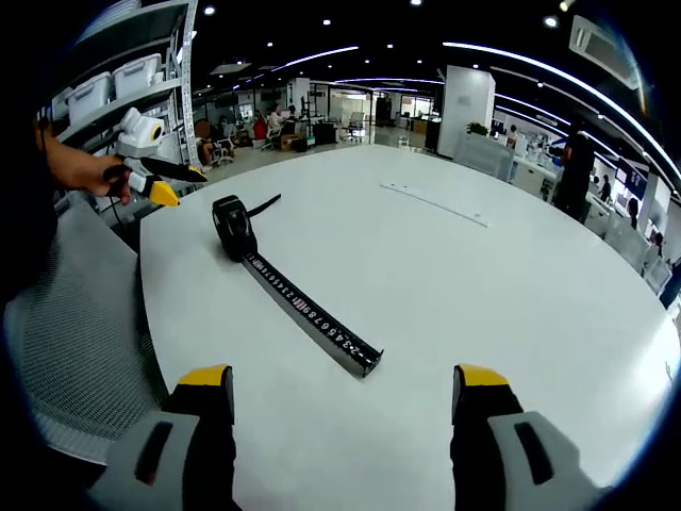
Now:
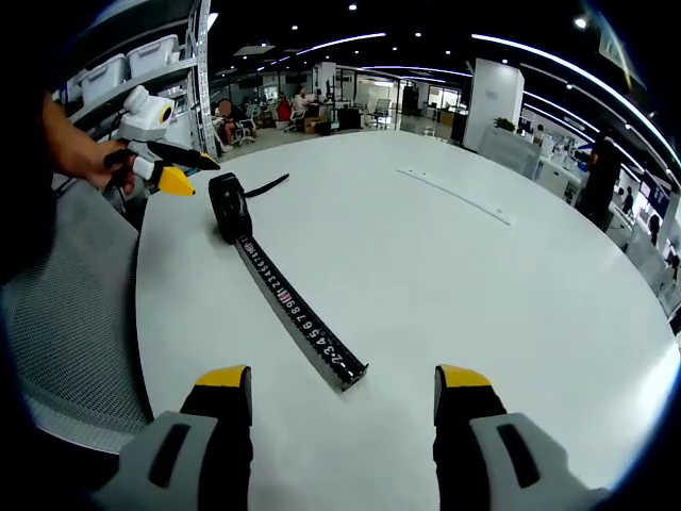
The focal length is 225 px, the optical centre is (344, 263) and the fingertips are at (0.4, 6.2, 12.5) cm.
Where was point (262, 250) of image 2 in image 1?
[271, 265]
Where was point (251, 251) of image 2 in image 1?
[260, 267]
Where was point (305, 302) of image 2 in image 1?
[320, 307]
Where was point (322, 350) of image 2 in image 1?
[341, 345]
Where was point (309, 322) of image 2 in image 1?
[325, 323]
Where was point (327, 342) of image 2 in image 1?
[344, 337]
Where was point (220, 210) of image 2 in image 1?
[227, 230]
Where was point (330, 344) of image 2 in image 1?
[347, 339]
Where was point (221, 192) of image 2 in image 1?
[227, 214]
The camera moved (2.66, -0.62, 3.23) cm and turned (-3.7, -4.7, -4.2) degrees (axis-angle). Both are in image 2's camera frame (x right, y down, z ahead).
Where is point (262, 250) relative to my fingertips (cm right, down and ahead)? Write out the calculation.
Match in image 1: (271, 265)
Lens distortion: small
Without the rotation = (271, 265) rotated by (3.7, 4.7, 4.2) degrees = (291, 246)
Parallax in x = 291 − 262 = 29 px
Pixels from centre = 291 − 344 = -53 px
Depth = (focal length × move right − pixels from centre × move ahead) / parallax = (225 × 2.66 − (-53) × 3.23) / 29 = (598.5 − (-171.19)) / 29 = 769.69 / 29 = 26.5 cm
Right of the camera ≈ -10.2 cm
Down from the camera ≈ -1.6 cm
Offset = (right, down, depth) − fingertips = (-10.2, -1.6, 26.5) − (0.4, 6.2, 12.5) = (-10.6, -7.8, 14.0) cm
If I closed now, would that point be between the fingertips? no
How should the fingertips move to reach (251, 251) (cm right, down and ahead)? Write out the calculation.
Match in image 1: (260, 267)
Lens distortion: small
Without the rotation = (260, 267) rotated by (3.7, 4.7, 4.2) degrees = (281, 247)
Parallax in x = 281 − 251 = 30 px
Pixels from centre = 281 − 344 = -63 px
Depth = (focal length × move right − pixels from centre × move ahead) / parallax = (225 × 2.66 − (-63) × 3.23) / 30 = (598.5 − (-203.49)) / 30 = 801.99 / 30 = 26.7 cm
Right of the camera ≈ -11.7 cm
Down from the camera ≈ -1.5 cm
Offset = (right, down, depth) − fingertips = (-11.7, -1.5, 26.7) − (0.4, 6.2, 12.5) = (-12.1, -7.7, 14.2) cm
If I closed now, would that point be between the fingertips? no
